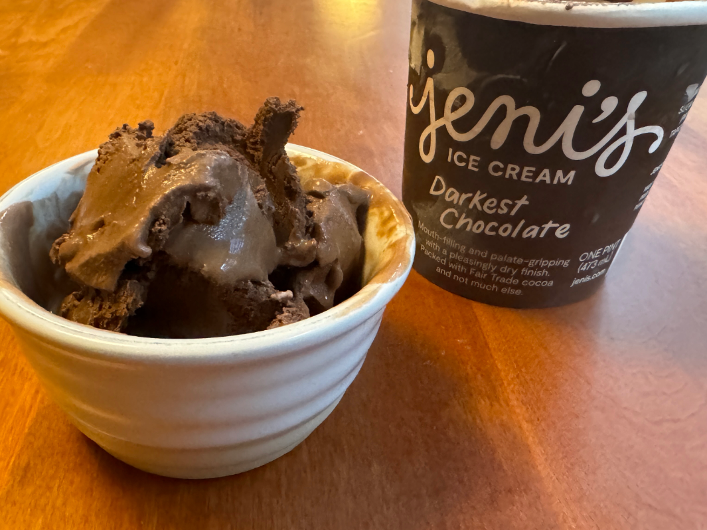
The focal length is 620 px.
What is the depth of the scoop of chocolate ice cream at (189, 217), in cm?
14.4
